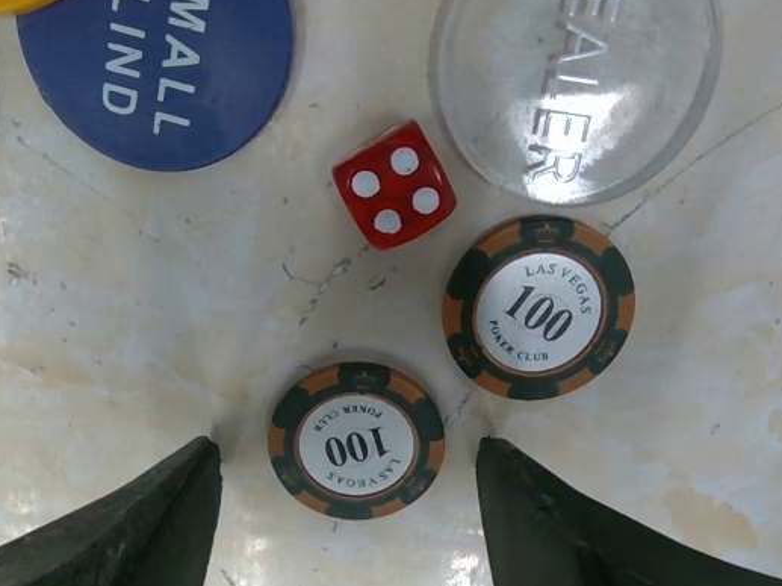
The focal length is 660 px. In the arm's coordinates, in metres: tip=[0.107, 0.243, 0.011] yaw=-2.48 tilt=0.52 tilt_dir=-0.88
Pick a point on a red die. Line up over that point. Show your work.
Red die: pixel (394, 180)
Where the gripper would land: (352, 446)
Error right in the picture ~ 0.007 m
Error up in the picture ~ 0.060 m
Picture right, in the arm's axes = (cos(yaw), sin(yaw)) = (cos(-2.48), sin(-2.48)) = (-0.789, -0.614)
Picture up, in the arm's axes = (-sin(yaw), cos(yaw)) = (0.614, -0.789)
Move = error right * picture right + error up * picture up = 0.007 * (-0.789, -0.614) + 0.060 * (0.614, -0.789) = (0.031, -0.052) m
New position = tip + move = (0.107, 0.243) + (0.031, -0.052) = (0.138, 0.191) m
Distance to move = sqrt(0.031**2 + (-0.052)**2) = 0.061 m
Lined up to begin with (within 0.02 m)? 0.061 >= 0.02, so no
